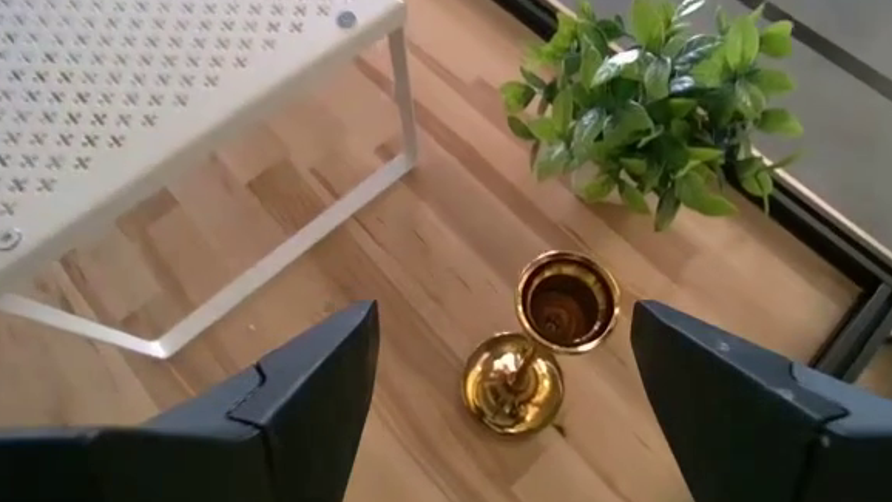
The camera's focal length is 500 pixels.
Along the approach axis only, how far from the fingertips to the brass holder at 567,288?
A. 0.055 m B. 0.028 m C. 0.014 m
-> A
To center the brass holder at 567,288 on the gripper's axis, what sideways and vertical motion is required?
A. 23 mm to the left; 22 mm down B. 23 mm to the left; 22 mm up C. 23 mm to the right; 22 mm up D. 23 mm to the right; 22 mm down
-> D
